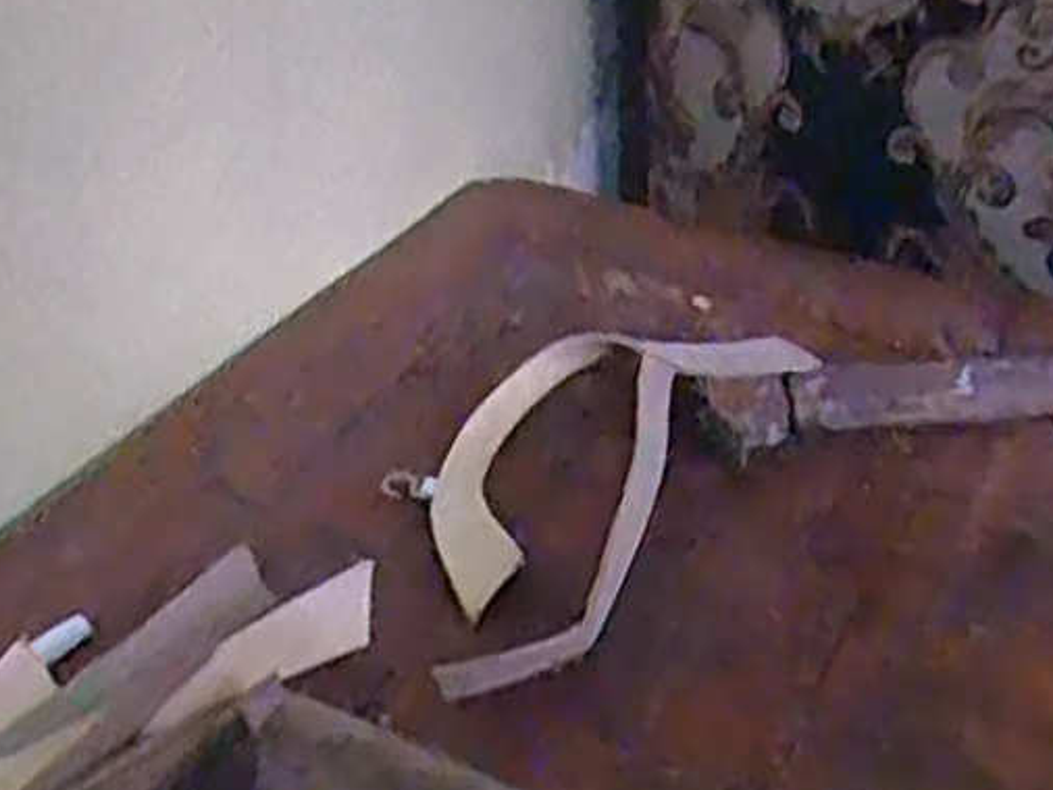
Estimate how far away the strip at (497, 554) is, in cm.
51.1
